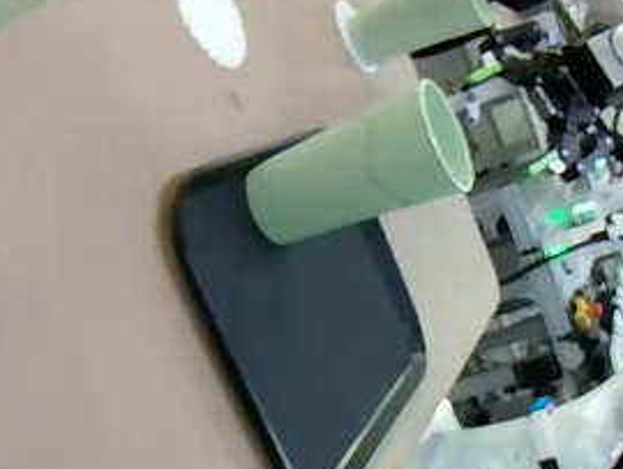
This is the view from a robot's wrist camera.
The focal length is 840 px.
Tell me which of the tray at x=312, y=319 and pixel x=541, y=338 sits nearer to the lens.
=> Comparing the tray at x=312, y=319 and pixel x=541, y=338, the smaller distance from the camera belongs to the tray at x=312, y=319.
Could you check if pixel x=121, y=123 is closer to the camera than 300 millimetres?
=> No
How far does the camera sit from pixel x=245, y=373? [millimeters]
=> From where the picture was taken, pixel x=245, y=373 is about 541 millimetres away.
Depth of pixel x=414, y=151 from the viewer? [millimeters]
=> Pixel x=414, y=151 lies at roughly 570 millimetres from the camera.
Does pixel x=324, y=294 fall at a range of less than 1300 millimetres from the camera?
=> Yes
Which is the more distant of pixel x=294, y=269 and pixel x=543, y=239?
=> Checking pixel x=294, y=269 against pixel x=543, y=239, the farther from the camera turns out to be pixel x=543, y=239.
